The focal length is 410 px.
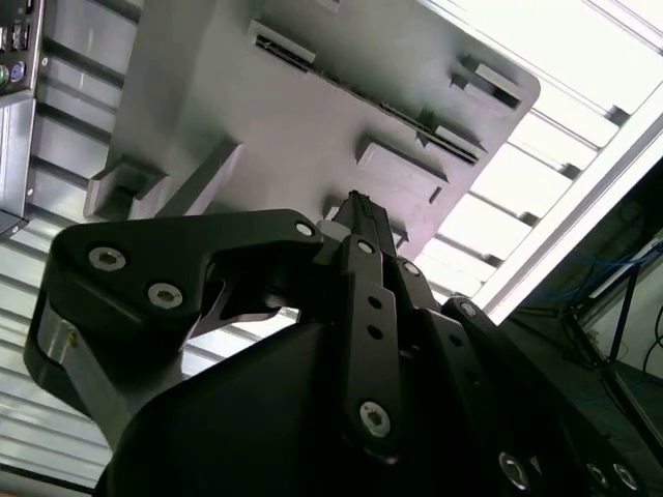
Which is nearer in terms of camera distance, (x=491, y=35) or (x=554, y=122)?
(x=491, y=35)

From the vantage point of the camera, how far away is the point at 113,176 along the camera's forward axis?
250 millimetres

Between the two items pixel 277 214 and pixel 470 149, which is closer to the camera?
pixel 277 214

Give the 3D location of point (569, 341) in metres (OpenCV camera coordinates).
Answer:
(0.710, 0.286, 1.209)

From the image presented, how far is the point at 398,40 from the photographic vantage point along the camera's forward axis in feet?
0.729

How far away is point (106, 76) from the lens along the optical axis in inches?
9.60

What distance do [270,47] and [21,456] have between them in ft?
1.755

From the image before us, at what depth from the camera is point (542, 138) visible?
0.830 feet

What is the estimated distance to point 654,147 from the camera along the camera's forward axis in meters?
0.252

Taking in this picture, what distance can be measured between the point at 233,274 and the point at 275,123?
0.166m

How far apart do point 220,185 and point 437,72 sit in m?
0.147

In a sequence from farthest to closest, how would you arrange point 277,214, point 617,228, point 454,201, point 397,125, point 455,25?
point 617,228 → point 454,201 → point 397,125 → point 455,25 → point 277,214

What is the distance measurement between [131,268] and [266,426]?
39 millimetres

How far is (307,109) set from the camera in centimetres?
24.3

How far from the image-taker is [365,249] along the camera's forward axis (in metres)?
0.127

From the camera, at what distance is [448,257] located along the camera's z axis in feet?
0.991

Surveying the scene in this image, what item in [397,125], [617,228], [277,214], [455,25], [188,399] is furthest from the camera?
[617,228]

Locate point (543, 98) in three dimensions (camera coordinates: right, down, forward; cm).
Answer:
(12.6, -8.6, 24.0)

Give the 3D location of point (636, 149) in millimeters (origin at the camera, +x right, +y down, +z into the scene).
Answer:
(192, -60, 254)

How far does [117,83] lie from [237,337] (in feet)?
0.698

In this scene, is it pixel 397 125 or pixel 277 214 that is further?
pixel 397 125

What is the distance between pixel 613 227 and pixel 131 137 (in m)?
1.307

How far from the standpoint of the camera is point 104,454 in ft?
1.495
